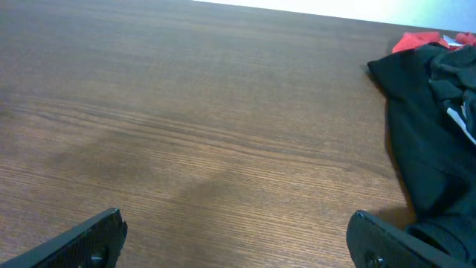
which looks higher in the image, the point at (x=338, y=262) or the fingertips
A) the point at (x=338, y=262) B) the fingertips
B) the fingertips
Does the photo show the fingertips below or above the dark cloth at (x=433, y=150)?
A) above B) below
B) below
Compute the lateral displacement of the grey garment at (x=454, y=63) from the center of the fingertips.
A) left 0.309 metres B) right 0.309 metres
B) right 0.309 metres
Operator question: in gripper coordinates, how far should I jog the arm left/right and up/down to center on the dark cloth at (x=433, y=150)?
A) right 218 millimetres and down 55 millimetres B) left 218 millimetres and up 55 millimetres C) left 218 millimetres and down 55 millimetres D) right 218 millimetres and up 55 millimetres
A) right 218 millimetres and down 55 millimetres
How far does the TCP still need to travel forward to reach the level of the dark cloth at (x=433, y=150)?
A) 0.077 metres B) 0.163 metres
B) 0.163 metres
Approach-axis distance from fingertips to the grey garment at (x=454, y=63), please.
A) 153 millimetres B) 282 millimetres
B) 282 millimetres
